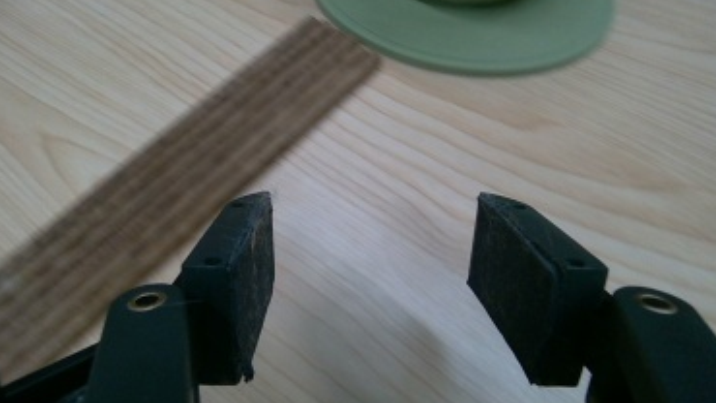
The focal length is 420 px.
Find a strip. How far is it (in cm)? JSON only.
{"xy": [151, 212], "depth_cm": 13.7}
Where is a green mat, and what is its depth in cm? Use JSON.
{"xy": [473, 22], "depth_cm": 19.9}
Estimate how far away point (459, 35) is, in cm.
19.3
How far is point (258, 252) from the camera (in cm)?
8.9
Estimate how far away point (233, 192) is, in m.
0.15
